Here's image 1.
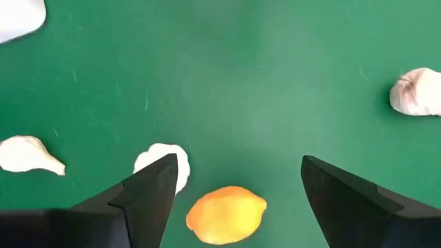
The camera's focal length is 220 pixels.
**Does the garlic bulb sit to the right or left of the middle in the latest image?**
right

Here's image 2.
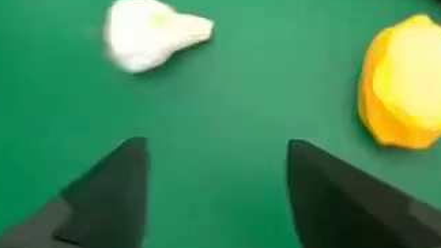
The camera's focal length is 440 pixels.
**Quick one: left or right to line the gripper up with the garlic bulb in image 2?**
left

